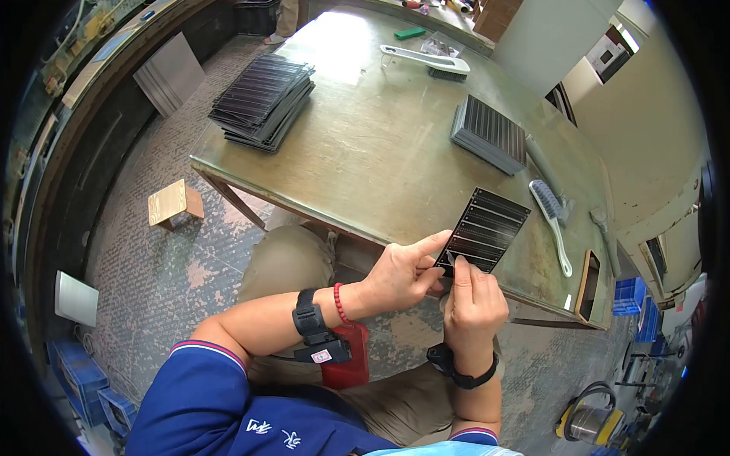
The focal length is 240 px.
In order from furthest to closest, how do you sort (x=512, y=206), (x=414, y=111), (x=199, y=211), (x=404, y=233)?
(x=199, y=211)
(x=414, y=111)
(x=404, y=233)
(x=512, y=206)

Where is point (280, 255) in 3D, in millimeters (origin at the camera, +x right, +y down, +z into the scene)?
(-115, 38, 305)

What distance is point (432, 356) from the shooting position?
29.9 centimetres

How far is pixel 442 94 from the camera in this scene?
39.1 cm

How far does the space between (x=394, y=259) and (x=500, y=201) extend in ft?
0.459

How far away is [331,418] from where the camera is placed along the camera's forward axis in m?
0.248

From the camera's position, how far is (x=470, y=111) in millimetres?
319

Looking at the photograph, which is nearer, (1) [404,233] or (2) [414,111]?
(1) [404,233]

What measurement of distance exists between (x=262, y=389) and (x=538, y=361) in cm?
168.3

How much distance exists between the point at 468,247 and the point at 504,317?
101 millimetres

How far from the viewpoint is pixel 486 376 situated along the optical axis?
0.790ft

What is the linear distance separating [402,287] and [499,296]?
11.6 centimetres

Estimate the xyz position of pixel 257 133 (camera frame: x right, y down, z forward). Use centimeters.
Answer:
(-13.2, -11.6, 25.2)

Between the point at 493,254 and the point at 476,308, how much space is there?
0.096 m

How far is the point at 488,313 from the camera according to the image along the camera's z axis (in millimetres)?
214

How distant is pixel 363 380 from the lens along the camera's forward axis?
1.682ft

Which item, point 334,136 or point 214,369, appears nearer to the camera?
point 214,369

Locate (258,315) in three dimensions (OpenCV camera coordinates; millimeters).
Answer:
(-130, 109, 253)

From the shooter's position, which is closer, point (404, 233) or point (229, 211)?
point (404, 233)

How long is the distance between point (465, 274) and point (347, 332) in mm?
685

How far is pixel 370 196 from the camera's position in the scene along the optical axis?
0.314 metres

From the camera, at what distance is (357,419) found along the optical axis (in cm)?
31.8

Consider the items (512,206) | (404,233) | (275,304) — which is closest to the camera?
(512,206)
